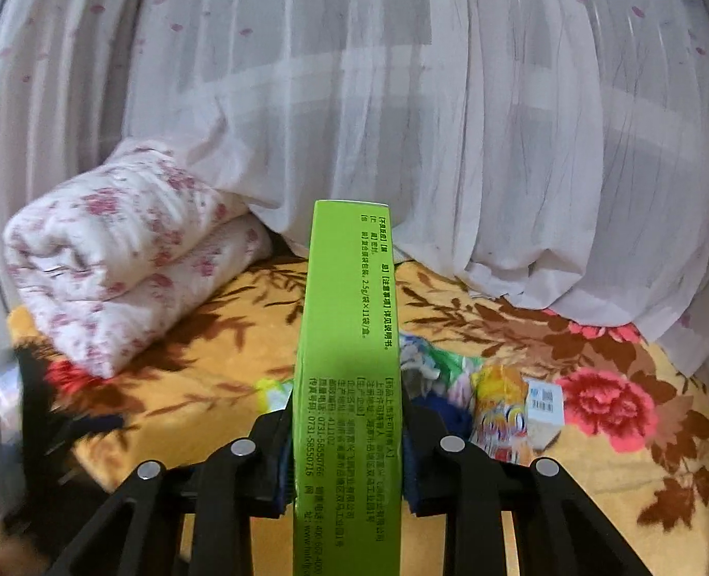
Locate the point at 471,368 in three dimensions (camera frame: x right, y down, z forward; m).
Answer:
(0.136, 0.092, 0.342)

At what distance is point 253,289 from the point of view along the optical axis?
25.07 inches

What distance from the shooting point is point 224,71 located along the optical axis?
1.817 feet

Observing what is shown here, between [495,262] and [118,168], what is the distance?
2.540ft

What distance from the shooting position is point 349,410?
0.087 meters

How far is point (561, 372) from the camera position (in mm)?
411

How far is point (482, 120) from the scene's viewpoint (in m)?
0.474

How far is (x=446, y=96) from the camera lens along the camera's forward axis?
48.4 centimetres

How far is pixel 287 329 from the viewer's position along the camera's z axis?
1.688 feet

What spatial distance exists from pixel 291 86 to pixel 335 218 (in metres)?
0.580

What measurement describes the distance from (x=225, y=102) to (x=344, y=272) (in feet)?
2.205

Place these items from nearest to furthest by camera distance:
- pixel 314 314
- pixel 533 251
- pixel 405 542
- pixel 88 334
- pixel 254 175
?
pixel 314 314
pixel 405 542
pixel 88 334
pixel 533 251
pixel 254 175

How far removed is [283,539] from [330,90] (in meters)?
0.718

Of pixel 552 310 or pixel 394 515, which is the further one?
pixel 552 310

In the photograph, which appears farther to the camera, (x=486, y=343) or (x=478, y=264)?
(x=478, y=264)

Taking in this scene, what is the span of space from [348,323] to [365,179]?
54.7 centimetres

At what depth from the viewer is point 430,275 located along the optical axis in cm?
68.5

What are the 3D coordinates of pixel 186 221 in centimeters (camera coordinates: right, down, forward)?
(-30.2, -12.6, 51.1)

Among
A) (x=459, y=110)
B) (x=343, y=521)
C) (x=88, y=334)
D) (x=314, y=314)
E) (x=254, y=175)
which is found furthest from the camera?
(x=254, y=175)

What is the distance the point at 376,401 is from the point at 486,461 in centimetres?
3.7

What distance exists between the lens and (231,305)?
1.912 ft

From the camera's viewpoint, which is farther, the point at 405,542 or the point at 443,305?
the point at 443,305

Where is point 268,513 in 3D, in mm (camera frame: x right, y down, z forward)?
(-21, 54, 61)
